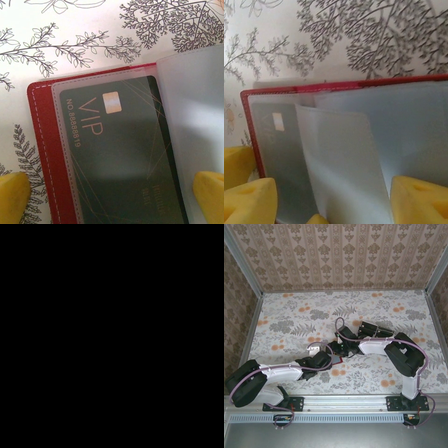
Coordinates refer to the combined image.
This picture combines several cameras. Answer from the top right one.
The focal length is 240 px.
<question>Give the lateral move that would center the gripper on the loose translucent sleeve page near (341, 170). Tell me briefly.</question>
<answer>Probably 0.4cm right.</answer>
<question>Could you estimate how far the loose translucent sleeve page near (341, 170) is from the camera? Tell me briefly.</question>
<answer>10.8cm or so.</answer>
